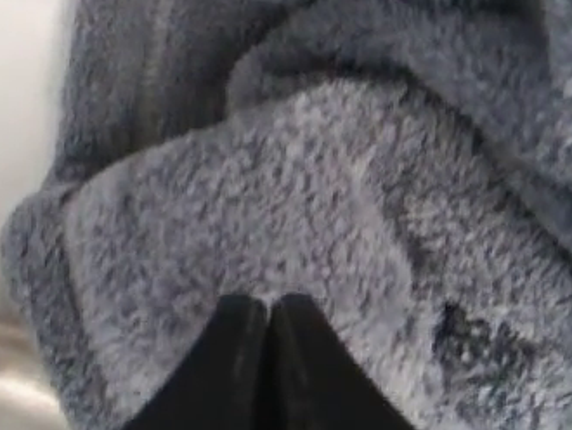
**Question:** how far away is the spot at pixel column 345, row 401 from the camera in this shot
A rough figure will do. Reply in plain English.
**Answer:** The camera sees the spot at pixel column 345, row 401 at a depth of 3 in.

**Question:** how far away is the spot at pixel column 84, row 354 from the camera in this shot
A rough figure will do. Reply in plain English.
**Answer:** The camera sees the spot at pixel column 84, row 354 at a depth of 6 in.

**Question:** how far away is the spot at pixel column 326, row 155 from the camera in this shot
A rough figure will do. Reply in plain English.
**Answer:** The camera sees the spot at pixel column 326, row 155 at a depth of 6 in.

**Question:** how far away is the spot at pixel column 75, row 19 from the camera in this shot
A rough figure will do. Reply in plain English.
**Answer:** The camera sees the spot at pixel column 75, row 19 at a depth of 8 in.

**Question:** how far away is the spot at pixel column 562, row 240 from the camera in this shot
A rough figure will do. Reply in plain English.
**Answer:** The camera sees the spot at pixel column 562, row 240 at a depth of 6 in.

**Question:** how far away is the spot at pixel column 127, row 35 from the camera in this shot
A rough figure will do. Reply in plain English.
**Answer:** The camera sees the spot at pixel column 127, row 35 at a depth of 8 in.

